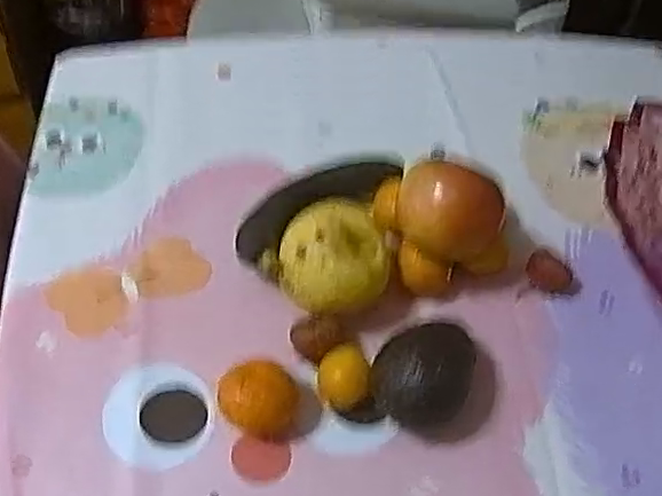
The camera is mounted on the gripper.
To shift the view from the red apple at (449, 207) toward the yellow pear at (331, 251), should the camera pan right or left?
left
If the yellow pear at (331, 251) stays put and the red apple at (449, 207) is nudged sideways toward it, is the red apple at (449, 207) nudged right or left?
left
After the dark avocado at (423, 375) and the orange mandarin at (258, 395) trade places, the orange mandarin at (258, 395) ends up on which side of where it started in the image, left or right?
right
